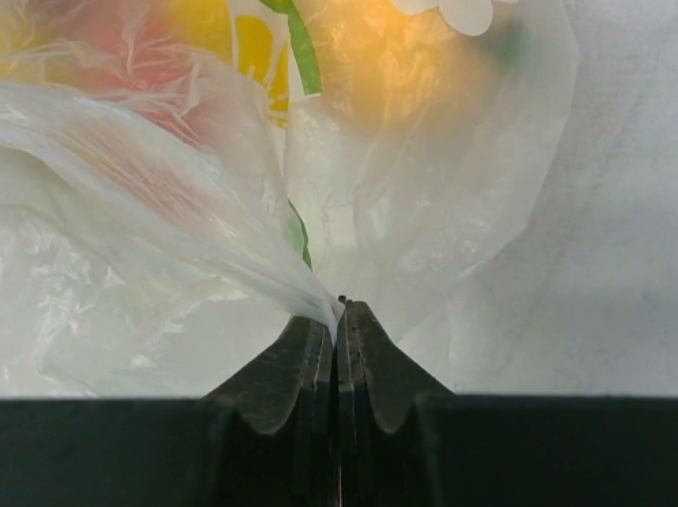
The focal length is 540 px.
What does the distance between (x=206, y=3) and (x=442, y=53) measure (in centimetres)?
11.8

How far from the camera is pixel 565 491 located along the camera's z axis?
30 millimetres

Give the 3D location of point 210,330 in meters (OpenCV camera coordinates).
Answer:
(-0.070, 0.042, 0.295)

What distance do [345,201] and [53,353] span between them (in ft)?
0.699

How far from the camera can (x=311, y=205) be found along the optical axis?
0.259 m

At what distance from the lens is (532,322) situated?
9.52 inches

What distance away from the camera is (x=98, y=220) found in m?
0.313

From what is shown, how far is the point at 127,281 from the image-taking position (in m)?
0.312

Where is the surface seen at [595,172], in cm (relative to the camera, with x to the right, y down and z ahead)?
(10.8, -3.4, 22.4)

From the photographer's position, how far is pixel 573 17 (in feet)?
0.715

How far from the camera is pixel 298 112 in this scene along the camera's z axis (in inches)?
10.00

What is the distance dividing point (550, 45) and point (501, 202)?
0.069 meters

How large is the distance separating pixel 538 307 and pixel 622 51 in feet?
0.370

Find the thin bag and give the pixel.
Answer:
[108,196]

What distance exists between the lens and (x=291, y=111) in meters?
0.255

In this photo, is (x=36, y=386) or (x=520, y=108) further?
(x=36, y=386)

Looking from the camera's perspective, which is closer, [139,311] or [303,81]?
[303,81]

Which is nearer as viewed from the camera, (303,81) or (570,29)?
(570,29)
